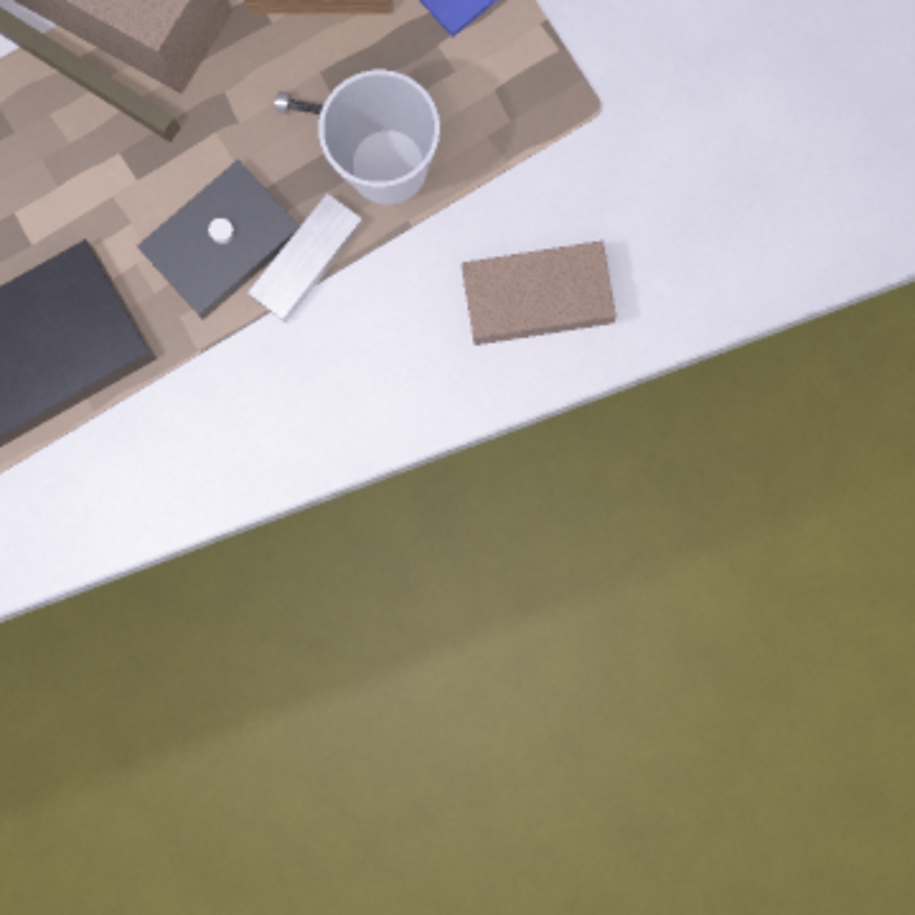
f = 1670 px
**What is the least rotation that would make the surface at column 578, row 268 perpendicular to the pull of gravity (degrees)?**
0

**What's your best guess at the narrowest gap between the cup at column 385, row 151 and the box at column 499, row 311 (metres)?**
0.058

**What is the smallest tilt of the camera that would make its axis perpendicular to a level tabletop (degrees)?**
8

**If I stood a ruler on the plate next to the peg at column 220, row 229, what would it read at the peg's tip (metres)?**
0.009

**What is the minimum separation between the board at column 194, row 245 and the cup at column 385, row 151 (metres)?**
0.044

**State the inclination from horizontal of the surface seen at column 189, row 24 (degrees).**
89

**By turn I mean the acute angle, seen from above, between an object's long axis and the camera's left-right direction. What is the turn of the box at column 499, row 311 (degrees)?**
9

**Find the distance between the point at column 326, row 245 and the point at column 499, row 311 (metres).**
0.124

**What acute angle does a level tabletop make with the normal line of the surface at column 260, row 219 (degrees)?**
90

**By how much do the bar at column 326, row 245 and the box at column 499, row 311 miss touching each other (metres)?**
0.074

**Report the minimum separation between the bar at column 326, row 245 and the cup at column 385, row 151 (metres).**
0.013

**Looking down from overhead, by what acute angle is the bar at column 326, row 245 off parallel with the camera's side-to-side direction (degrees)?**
53

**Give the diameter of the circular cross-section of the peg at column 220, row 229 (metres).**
0.015

